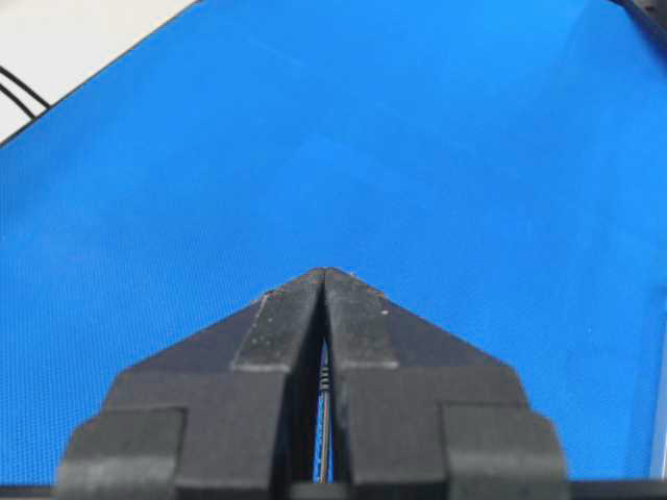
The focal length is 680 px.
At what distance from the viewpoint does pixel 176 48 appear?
366 millimetres

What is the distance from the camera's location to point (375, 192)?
33.2 centimetres

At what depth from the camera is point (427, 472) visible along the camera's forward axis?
0.078m

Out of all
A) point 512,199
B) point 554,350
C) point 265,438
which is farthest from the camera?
point 512,199

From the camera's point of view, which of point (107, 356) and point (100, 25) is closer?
point (107, 356)

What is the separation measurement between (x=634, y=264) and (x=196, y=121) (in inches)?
9.09

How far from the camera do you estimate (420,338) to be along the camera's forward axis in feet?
0.349

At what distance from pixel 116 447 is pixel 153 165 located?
246 millimetres

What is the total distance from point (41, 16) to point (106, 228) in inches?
7.19

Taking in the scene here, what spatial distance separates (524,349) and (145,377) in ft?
0.751

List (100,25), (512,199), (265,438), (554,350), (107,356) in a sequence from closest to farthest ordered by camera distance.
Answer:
(265,438)
(107,356)
(554,350)
(512,199)
(100,25)

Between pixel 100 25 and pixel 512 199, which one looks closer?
pixel 512 199

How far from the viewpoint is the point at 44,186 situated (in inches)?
11.24

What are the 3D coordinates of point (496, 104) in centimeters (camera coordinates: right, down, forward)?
(10.1, -9.3, 40.8)

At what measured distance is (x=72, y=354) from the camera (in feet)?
0.792

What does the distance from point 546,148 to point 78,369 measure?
282mm

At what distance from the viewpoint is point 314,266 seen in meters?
0.293

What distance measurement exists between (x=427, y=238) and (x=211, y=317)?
0.113m

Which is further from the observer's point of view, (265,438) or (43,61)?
(43,61)

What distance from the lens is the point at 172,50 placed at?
364 mm

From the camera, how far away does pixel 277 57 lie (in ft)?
1.258

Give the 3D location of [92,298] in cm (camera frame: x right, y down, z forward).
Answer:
(-9.0, 1.5, 25.7)

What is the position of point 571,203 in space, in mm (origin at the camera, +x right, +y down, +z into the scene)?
(130, -30, 363)
